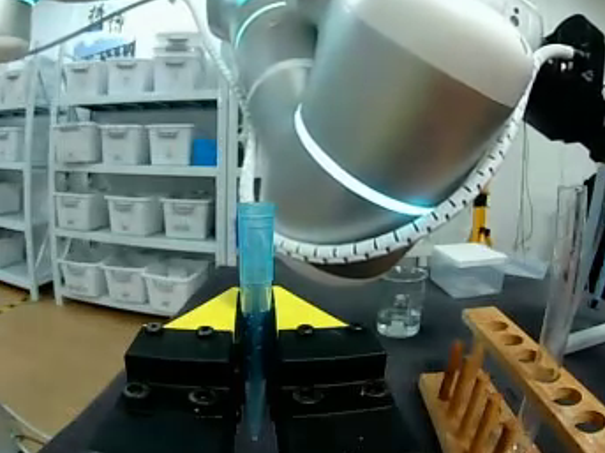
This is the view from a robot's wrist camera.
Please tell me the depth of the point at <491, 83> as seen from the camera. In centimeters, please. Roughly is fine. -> 14 centimeters or so.
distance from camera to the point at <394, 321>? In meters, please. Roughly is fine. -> 0.46 meters or so.
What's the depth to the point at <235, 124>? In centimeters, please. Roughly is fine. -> Close to 189 centimeters.
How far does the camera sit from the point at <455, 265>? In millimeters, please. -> I'd say 584 millimeters.
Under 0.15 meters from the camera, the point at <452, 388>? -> No
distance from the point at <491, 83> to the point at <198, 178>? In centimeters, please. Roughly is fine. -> roughly 240 centimeters
